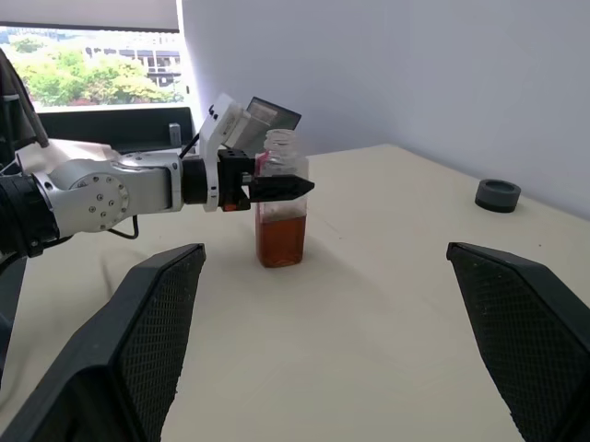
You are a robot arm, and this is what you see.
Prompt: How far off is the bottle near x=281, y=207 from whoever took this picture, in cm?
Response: around 40.6 cm

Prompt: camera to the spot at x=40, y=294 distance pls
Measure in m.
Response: around 0.377 m

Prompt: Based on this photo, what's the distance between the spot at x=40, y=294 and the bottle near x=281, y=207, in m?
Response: around 0.272 m

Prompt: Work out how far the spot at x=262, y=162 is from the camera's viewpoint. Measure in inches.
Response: around 15.0 in

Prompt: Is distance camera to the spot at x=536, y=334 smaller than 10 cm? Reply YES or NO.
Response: YES

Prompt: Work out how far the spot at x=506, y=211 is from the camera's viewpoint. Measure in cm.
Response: around 58.2 cm

